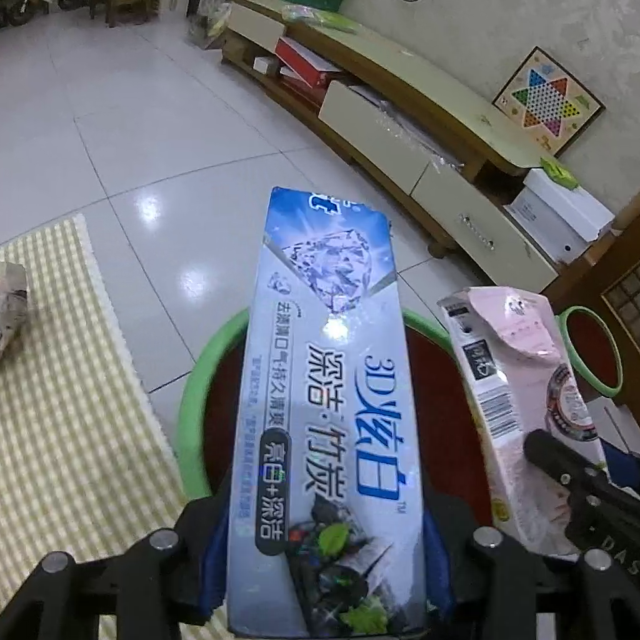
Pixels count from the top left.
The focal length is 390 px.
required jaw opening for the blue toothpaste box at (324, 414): 4.4cm
